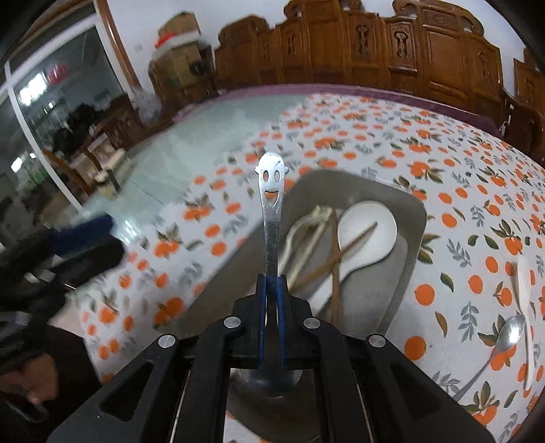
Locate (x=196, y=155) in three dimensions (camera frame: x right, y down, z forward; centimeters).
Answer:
(-17.3, -17.2, 44.0)

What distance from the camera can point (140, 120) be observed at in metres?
1.103

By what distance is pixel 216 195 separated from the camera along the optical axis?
0.304m

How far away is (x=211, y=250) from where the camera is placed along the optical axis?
0.238 m

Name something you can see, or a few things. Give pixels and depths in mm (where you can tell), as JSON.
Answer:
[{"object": "white ceramic spoon", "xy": [524, 299]}, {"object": "grey metal tray", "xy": [405, 201], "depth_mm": 155}, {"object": "smiley-face handle", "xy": [269, 191]}, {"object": "steel spoon", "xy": [504, 340]}]

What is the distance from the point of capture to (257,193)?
11.14 inches

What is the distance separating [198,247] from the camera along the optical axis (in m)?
0.246

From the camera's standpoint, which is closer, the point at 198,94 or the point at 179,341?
the point at 179,341

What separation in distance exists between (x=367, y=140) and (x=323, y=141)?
0.253ft

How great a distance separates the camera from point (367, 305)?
154mm

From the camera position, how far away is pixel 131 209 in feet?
1.227

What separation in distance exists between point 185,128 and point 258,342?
760 millimetres

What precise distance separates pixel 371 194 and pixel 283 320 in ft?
0.501

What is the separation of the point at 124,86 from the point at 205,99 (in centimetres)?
100.3

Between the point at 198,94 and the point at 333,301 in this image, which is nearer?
the point at 333,301

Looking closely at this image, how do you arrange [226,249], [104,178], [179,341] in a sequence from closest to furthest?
[179,341] → [226,249] → [104,178]

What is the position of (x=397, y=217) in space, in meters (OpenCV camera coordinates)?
(0.119, -0.012, 0.172)

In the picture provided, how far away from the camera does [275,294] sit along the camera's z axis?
109 millimetres
